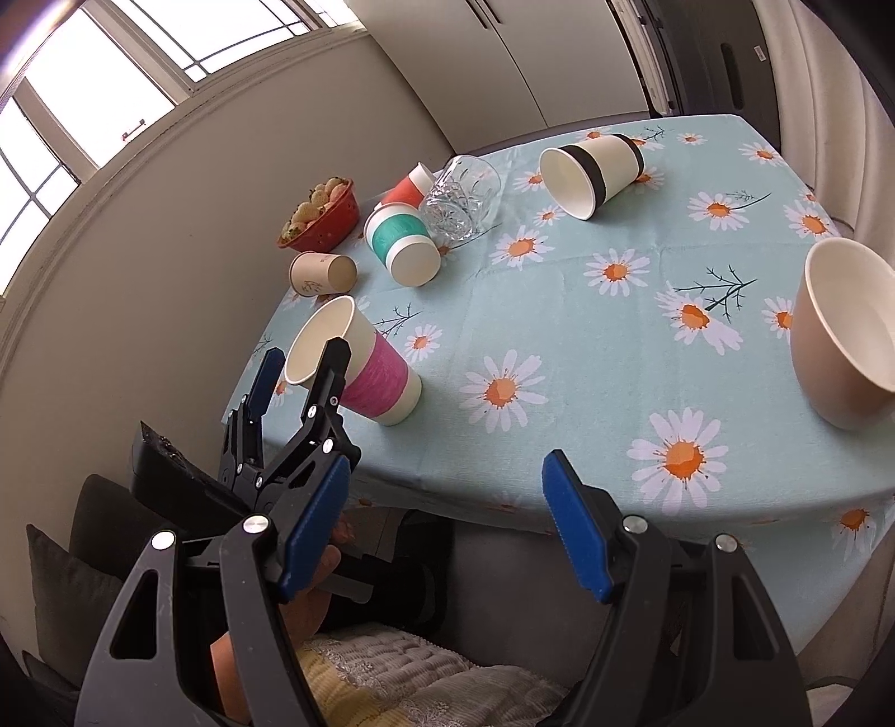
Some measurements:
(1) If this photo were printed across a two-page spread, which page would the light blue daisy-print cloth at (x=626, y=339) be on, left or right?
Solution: right
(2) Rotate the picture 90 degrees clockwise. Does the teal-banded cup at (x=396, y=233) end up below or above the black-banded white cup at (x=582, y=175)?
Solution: above
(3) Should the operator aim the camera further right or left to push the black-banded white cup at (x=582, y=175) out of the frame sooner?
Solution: left
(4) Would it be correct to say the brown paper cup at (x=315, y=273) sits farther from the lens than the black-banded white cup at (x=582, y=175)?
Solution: yes
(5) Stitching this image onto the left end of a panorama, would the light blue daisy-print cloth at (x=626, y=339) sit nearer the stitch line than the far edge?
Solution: yes
